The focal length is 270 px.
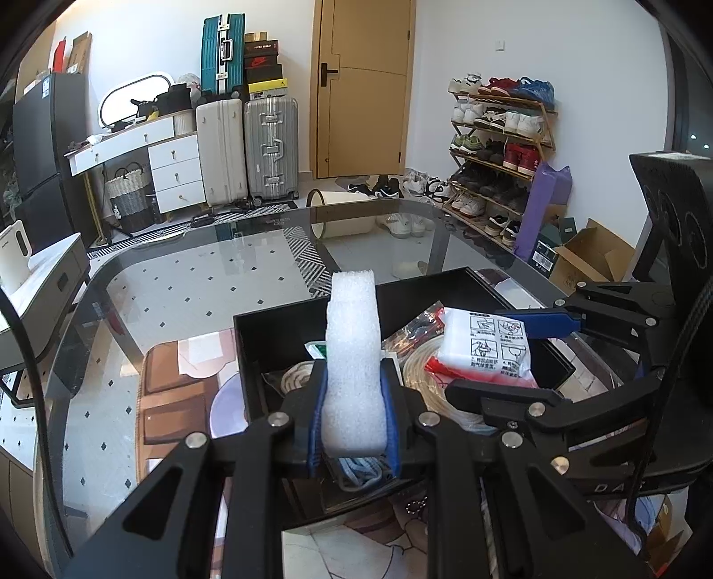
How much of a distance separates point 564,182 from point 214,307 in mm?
1563

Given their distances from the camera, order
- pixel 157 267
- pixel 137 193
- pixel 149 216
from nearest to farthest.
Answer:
pixel 157 267
pixel 137 193
pixel 149 216

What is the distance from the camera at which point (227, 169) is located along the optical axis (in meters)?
1.476

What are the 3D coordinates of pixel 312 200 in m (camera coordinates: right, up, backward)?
(-0.211, 0.477, -1.293)

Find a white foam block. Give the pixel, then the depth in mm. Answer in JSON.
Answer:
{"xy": [354, 356], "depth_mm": 111}

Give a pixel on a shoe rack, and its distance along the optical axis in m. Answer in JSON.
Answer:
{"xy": [498, 151], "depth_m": 1.293}

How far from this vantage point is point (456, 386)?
116mm

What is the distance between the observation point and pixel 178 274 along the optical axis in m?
0.324

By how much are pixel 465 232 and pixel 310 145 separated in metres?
2.026

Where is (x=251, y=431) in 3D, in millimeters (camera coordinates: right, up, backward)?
(-32, -41, -72)

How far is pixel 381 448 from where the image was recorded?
94 mm

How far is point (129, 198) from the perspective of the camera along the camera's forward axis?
1.295m

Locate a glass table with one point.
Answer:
(187,285)

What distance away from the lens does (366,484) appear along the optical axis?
0.125 metres

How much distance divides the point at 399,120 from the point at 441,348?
104.17 inches

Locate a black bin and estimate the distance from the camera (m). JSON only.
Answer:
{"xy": [285, 317], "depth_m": 0.160}

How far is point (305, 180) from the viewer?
2.193 metres

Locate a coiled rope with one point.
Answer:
(424,379)

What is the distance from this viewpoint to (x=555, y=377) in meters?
0.132

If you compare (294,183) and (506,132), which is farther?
(294,183)

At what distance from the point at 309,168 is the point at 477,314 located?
2.345m

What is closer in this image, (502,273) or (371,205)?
(502,273)
